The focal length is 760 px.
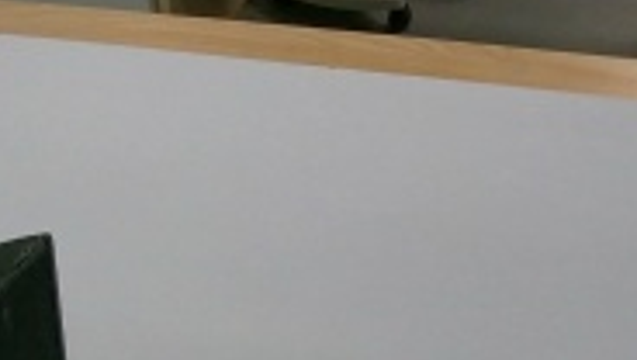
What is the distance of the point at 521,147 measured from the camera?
1.111 feet

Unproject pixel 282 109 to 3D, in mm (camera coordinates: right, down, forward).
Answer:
(-18, -34, 365)

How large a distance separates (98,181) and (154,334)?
95 millimetres

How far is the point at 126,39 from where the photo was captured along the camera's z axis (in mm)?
477

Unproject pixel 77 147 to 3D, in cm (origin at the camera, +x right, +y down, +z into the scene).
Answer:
(-10.8, -1.5, 33.6)

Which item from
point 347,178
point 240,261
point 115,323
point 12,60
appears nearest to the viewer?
point 115,323

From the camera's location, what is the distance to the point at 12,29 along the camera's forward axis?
0.488 m

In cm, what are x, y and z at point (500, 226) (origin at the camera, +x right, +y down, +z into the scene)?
(7.0, 1.8, 29.0)

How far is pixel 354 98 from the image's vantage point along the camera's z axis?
0.373 meters

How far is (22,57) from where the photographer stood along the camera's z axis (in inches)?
16.14

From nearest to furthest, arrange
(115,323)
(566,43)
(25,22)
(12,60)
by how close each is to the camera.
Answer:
(115,323) → (12,60) → (25,22) → (566,43)

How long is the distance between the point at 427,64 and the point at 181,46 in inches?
5.96

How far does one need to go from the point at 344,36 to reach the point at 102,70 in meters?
0.161

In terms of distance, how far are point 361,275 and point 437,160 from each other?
82 millimetres

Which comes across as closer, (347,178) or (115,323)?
(115,323)

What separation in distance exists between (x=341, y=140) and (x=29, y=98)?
15.8 cm

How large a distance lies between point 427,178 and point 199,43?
0.214 metres

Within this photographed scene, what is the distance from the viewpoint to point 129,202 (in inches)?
11.89

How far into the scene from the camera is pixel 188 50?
1.536 feet

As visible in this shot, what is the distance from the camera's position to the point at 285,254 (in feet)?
0.905

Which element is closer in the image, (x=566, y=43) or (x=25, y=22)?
(x=25, y=22)

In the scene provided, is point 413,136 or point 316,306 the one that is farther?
point 413,136

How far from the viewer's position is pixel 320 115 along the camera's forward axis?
0.361m
